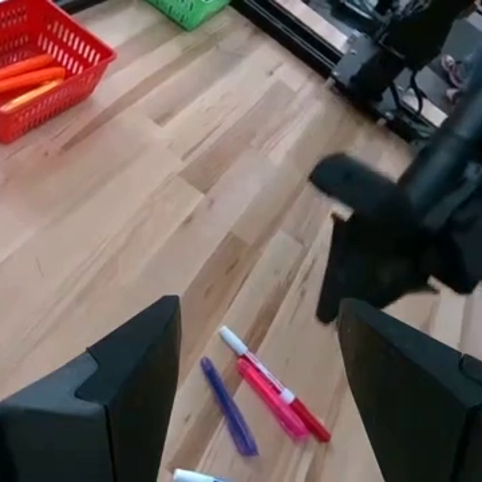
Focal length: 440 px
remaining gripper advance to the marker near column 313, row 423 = 0.212 m
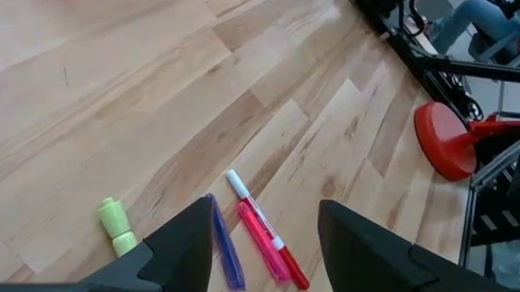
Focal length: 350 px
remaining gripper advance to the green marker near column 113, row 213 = 0.125 m
